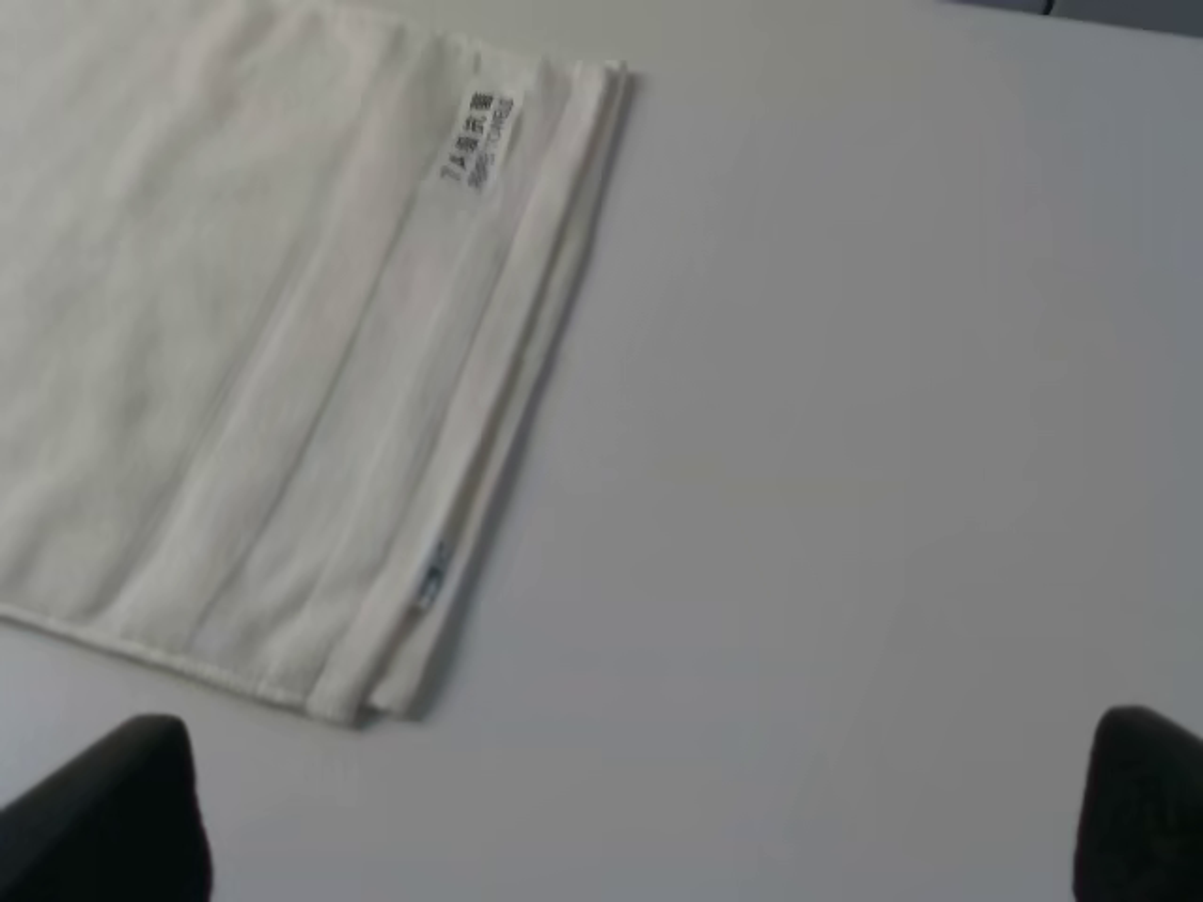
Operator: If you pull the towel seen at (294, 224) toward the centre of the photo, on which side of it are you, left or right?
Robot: right
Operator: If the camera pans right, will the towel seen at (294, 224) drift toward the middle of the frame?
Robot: no
